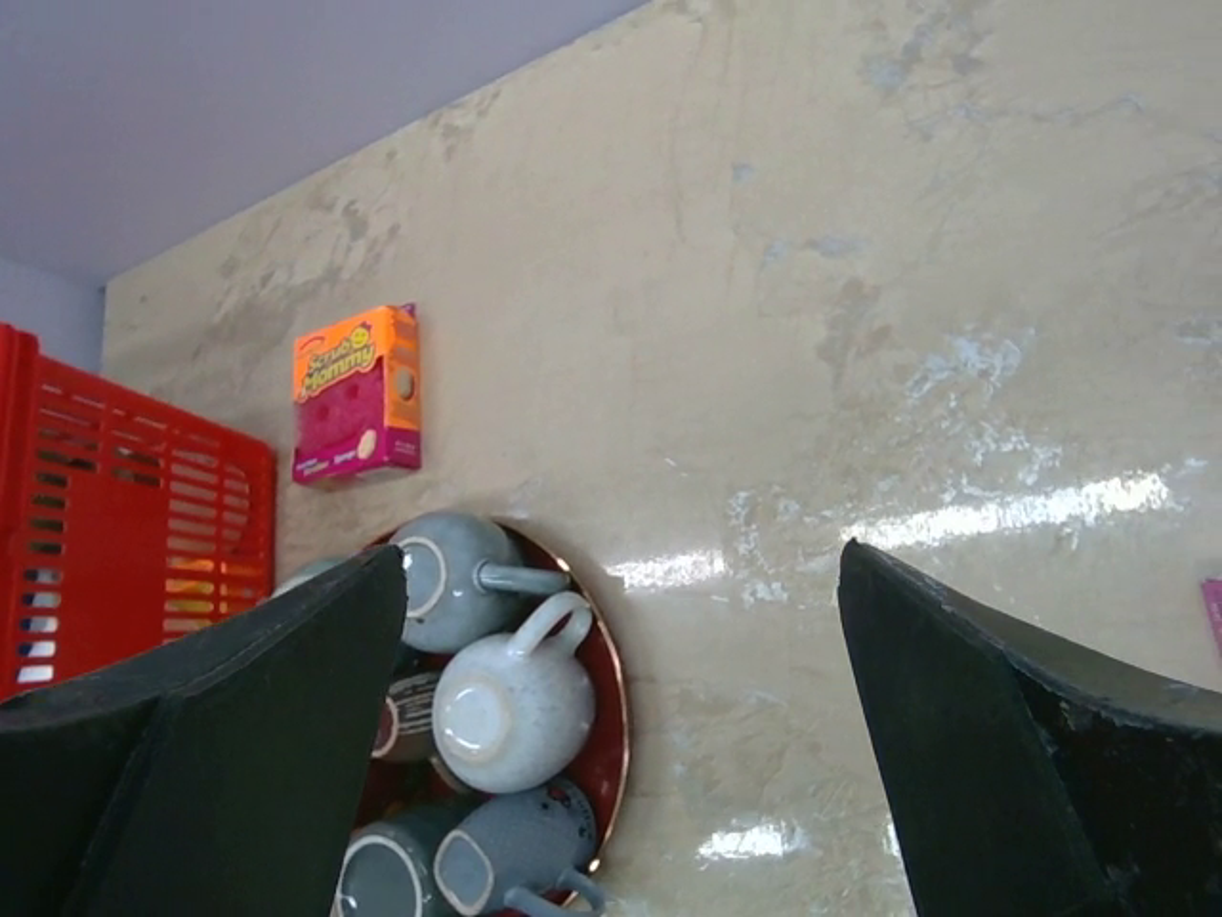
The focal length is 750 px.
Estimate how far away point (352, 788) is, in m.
0.12
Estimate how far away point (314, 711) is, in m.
0.11
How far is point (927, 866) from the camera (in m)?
0.11
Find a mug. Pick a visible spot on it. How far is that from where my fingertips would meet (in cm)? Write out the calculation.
Where the fingertips would meet: at (619, 560), depth ~ 14.9 cm
Mug: at (524, 845), depth ~ 43.9 cm
Ahead = object depth - fingertip depth = 43.9 - 14.9 = 29.0 cm
Right of the fingertips ~ -5.9 cm
Down from the fingertips ~ 20.2 cm
Straight-line distance = sqrt(ahead**2 + right**2 + down**2) = sqrt(29.0**2 + (-5.9)**2 + 20.2**2) = 35.8 cm
